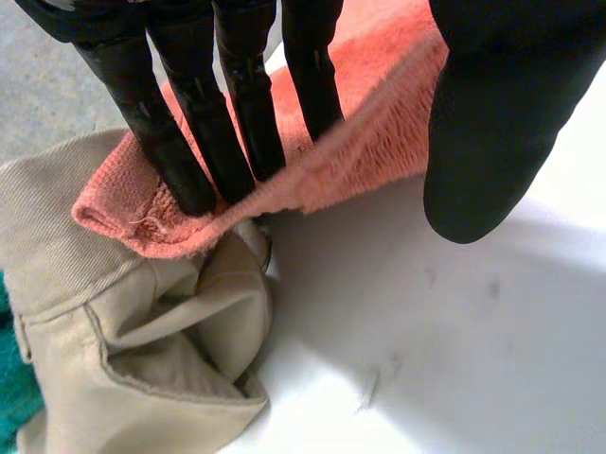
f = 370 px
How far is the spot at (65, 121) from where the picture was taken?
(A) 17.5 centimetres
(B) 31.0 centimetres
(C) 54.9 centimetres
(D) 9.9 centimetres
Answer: C
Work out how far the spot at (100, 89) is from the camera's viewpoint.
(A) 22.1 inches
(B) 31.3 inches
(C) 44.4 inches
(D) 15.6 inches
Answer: A
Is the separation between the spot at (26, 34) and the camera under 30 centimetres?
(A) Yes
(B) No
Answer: B
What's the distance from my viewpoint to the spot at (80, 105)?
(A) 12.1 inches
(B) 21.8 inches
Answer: B
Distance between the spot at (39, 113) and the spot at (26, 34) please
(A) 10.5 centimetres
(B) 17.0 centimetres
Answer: A
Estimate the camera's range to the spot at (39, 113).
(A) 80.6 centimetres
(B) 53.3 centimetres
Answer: B
